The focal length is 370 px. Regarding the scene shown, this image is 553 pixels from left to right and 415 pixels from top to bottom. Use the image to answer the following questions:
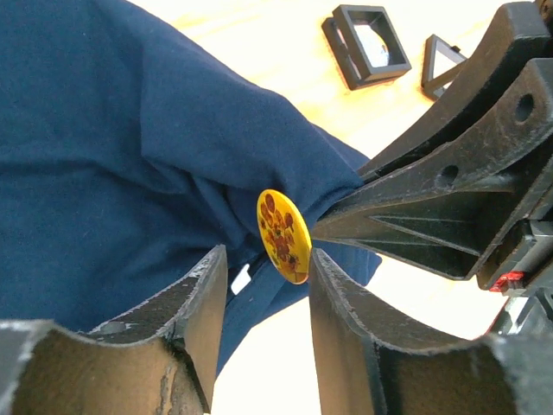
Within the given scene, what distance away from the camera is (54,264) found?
0.646ft

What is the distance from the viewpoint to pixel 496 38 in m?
0.12

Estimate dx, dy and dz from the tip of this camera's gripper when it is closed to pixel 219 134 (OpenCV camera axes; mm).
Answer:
(-24, -54, 31)

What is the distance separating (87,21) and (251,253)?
182mm

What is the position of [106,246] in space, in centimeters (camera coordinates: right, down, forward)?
(-9.7, 2.2, 21.0)

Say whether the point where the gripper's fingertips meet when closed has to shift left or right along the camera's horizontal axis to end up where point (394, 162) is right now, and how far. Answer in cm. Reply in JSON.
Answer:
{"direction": "right", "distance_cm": 5.3}

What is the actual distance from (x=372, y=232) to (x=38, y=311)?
0.570 ft

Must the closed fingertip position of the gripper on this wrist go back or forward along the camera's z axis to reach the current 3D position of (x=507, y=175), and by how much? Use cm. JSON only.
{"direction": "back", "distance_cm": 2.7}

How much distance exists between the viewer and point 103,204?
21.4 cm

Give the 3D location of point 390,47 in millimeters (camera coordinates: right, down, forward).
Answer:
(110, -155, 364)

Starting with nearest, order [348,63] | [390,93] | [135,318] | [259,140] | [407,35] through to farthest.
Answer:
[135,318] → [259,140] → [348,63] → [390,93] → [407,35]

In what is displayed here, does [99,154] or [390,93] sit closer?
[99,154]

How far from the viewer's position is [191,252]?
8.89 inches

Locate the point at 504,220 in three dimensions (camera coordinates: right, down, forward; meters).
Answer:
(0.081, 0.004, 0.133)

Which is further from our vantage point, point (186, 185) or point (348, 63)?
point (348, 63)

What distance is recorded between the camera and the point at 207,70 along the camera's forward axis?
0.625ft

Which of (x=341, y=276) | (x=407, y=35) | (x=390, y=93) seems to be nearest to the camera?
(x=341, y=276)

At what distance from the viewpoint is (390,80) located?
373mm

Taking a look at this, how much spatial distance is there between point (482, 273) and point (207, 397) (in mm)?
126

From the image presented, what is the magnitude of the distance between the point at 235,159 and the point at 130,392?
138 millimetres

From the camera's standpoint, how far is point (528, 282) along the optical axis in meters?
0.15

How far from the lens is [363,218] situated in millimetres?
166

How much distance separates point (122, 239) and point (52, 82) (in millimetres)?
102

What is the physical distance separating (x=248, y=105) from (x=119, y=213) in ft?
0.34

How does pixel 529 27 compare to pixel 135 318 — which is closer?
pixel 135 318

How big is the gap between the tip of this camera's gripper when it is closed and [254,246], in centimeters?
8.6

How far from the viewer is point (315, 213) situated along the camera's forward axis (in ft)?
0.56
